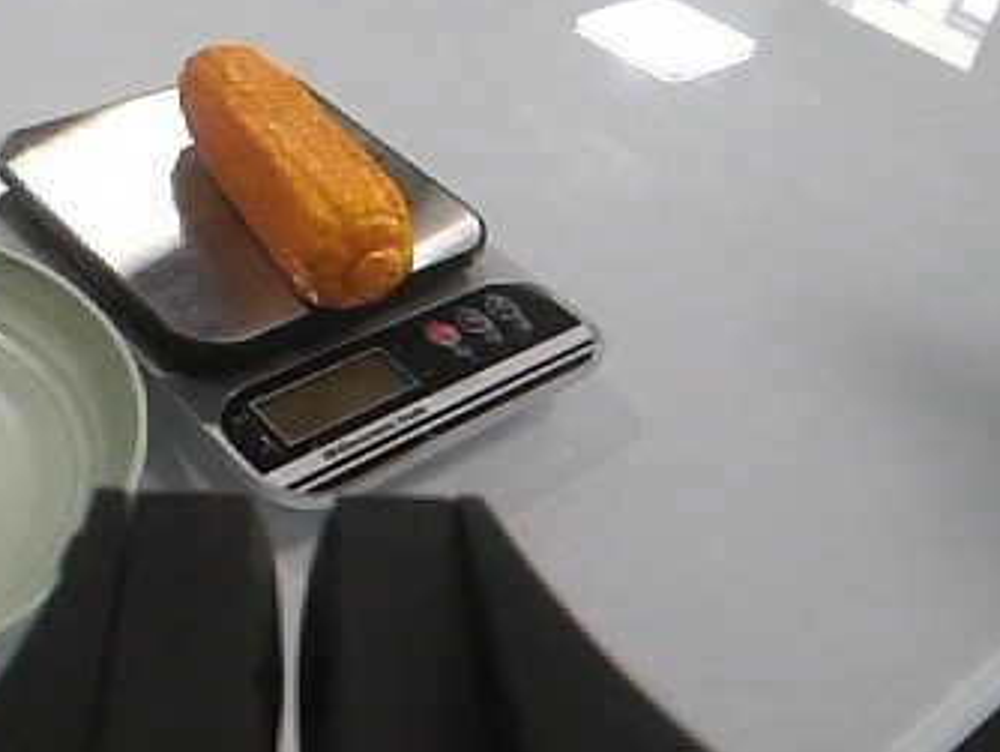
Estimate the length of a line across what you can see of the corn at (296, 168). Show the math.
Physical size ≈ 4.4 cm
Edge pixels: (241, 211), (346, 132)
Size in pixels = sqrt((346 - 241)^2 + (211 - 132)^2) = 131 px
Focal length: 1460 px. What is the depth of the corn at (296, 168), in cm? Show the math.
Depth = focal length * physical size / size in pixels = 1460 * 4.4 / 131 = 49.0 cm
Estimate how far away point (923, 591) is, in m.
0.459
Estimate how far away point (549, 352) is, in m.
0.494
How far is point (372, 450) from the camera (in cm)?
44.5
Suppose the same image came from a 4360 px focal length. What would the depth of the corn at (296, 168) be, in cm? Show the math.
Depth = focal length * physical size / size in pixels = 4360 * 4.4 / 131 = 146.4 cm
